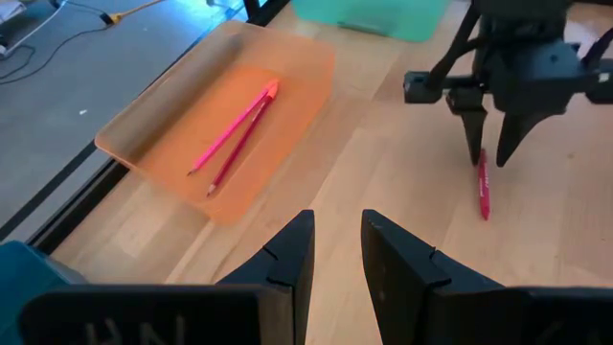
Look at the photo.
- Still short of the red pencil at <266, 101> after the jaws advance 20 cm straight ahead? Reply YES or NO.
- YES.
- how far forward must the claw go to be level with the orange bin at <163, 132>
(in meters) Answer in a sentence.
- The forward distance from the fingertips along the gripper's axis to the orange bin at <163, 132> is 0.326 m.
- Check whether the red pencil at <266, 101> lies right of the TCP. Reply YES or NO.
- NO.
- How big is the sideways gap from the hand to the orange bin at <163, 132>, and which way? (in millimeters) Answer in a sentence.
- Lining my fingers up with the orange bin at <163, 132> takes a sideways move of 214 mm to the left.
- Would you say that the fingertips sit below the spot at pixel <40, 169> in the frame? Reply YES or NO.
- YES.
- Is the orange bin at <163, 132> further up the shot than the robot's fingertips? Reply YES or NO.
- YES.
